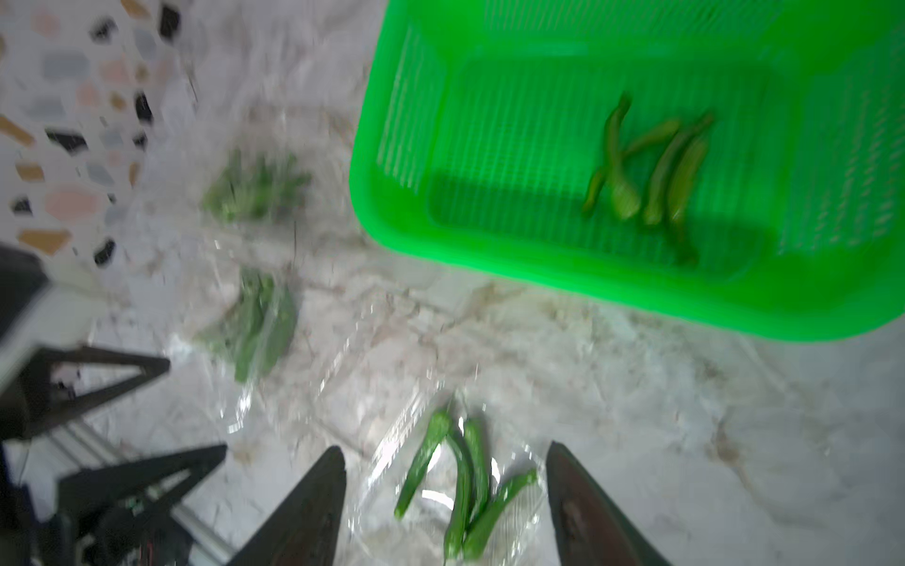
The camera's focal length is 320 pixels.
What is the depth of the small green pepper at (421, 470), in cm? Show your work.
True size ≈ 11.6 cm
Opposite edges: (401, 519), (446, 412)
Size in the image = √((446 − 401)² + (519 − 412)²) = 116 px
Depth = focal length × true size ÷ size in the image = 320 × 11.6 ÷ 116 = 32.0 cm
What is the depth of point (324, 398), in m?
0.377
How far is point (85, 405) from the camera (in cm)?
21.2
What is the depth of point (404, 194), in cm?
32.4
